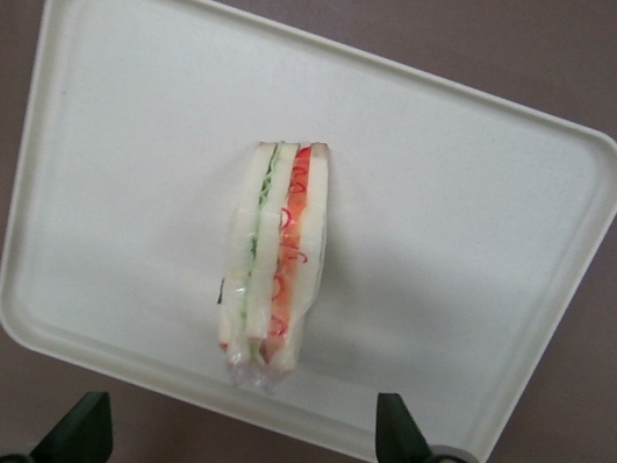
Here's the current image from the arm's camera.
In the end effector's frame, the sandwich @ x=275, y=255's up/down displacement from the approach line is 1.6 inches up.
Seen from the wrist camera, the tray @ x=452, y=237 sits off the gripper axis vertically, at 1.6 inches up.
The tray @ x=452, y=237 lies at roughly 11.8 inches from the camera.
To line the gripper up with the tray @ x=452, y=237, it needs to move 5.0 inches to the right.
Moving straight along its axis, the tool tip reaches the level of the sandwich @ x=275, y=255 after 3.0 inches.
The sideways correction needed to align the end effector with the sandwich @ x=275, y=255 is 0.4 inches to the right.
